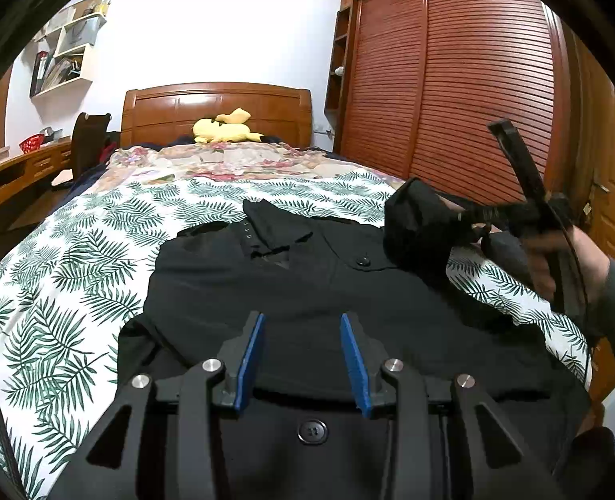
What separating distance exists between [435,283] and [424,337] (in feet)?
0.418

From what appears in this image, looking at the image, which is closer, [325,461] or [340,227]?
[325,461]

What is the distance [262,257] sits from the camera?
1.242 feet

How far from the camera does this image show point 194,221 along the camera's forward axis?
18.96 inches

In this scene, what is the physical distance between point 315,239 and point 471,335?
29.7cm

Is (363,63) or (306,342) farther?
(363,63)

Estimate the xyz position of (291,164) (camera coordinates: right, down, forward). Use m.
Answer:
(-0.079, -0.435, 1.192)

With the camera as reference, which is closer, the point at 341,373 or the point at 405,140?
the point at 341,373

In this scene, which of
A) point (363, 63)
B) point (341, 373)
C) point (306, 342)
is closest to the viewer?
point (341, 373)

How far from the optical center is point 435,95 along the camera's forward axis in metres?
0.828

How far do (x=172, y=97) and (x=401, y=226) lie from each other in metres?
1.783

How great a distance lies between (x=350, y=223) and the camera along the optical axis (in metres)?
0.491

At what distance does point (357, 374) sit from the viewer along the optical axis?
3.04 inches

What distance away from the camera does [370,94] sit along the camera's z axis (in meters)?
1.250

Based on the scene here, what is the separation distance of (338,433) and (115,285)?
33.3cm

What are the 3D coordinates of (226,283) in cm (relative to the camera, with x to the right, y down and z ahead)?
(-9.5, 3.8, 27.5)

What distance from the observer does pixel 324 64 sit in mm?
1649

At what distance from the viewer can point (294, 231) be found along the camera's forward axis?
1.447ft

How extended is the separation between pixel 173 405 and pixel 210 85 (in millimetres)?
1938

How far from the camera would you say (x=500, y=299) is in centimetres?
32.9

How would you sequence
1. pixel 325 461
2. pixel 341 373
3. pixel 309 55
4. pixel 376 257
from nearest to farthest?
pixel 325 461, pixel 341 373, pixel 376 257, pixel 309 55

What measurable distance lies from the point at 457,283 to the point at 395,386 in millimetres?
389

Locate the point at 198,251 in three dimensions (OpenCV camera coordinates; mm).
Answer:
(-167, 2, 349)
